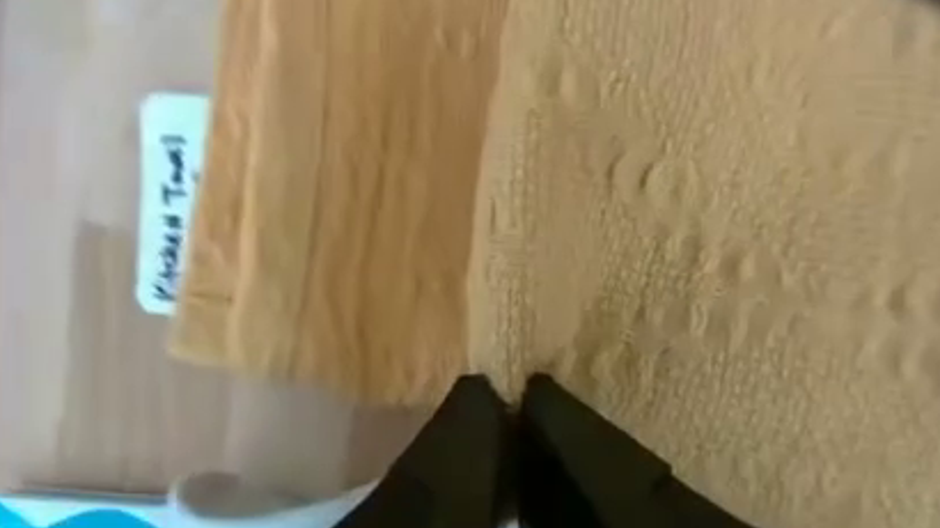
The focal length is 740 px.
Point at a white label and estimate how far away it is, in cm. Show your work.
Pixel: (170, 203)
Endpoints: (155, 312), (175, 93)
Apparent size = √((175 - 155)² + (312 - 93)²) = 220 px
True size ≈ 5.1 cm
Depth = focal length · true size / apparent size = 740 · 5.1 / 220 = 17.2 cm
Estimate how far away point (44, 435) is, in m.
0.184
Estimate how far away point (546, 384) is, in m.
0.102
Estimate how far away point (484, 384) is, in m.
0.103
